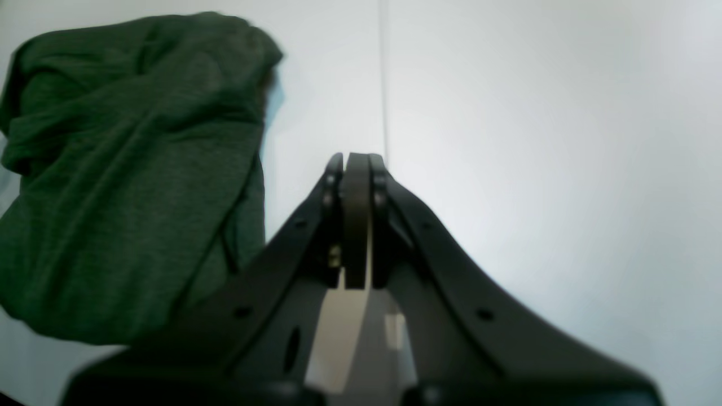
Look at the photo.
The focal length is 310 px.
the surface at column 547, row 270 vs the surface at column 280, row 193 farther: The surface at column 280, row 193
range the surface at column 232, row 145 to the surface at column 628, row 133: 23.8cm
estimated 3D distance, the surface at column 280, row 193 to the surface at column 199, row 103: 7.2cm
the surface at column 537, row 275 / the surface at column 147, row 132 distance: 24.5cm
the surface at column 232, row 145 observed depth: 19.6cm
the surface at column 199, row 103 camera distance: 18.3cm
